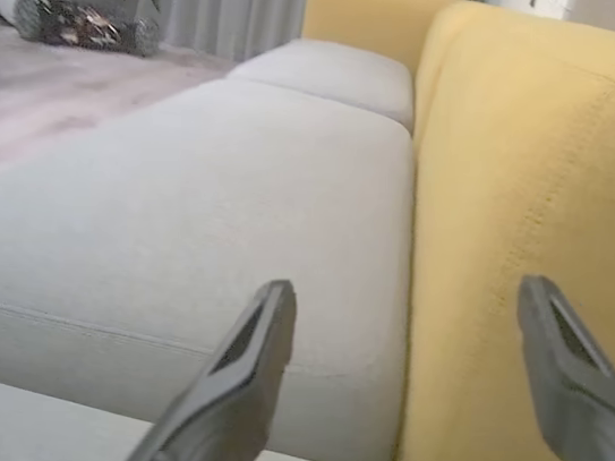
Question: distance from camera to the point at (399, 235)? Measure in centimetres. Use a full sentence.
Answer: The range from the camera to the point at (399, 235) is 82.5 cm.

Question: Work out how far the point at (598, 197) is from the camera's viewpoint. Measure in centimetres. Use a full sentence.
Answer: The distance between the lens and the point at (598, 197) is 35.8 cm.

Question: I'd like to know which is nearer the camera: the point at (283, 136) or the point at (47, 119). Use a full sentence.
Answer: In the depth comparison of the point at (283, 136) and the point at (47, 119), the closer one is the point at (283, 136).

